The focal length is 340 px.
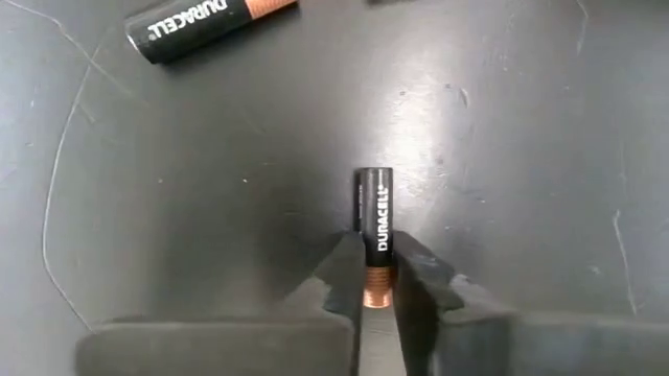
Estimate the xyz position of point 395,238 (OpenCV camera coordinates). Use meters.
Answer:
(0.017, 0.014, 0.100)

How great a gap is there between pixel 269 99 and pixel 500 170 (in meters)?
0.079

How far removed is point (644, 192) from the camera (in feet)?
0.401

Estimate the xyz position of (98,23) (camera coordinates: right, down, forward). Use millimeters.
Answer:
(-67, -47, 94)

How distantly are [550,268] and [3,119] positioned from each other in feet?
0.575

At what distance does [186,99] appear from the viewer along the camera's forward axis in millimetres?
99

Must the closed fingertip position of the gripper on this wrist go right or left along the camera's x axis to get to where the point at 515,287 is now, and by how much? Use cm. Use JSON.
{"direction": "right", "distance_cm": 5.1}

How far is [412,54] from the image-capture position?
107mm

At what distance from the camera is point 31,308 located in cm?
9.6

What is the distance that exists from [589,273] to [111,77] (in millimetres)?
169

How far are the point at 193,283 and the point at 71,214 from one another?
0.039 m

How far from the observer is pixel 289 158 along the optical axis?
104 millimetres

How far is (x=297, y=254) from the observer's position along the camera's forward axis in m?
0.106

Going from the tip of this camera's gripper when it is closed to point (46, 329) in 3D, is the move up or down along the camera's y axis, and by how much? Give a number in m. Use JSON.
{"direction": "down", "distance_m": 0.022}

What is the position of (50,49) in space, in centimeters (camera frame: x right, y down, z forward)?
(-7.9, -3.9, 9.3)

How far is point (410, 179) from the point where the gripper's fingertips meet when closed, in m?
0.025

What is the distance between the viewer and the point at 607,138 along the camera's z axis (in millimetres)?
119

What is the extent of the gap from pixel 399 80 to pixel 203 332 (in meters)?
0.094

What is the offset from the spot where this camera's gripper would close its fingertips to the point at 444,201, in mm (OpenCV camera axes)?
(25, -15, 2)

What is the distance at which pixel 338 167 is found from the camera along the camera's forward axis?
0.348ft

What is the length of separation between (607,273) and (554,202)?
3.5 cm

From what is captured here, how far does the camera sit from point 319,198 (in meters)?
0.106

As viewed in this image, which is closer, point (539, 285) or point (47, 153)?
point (47, 153)

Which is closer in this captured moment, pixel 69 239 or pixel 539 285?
pixel 69 239
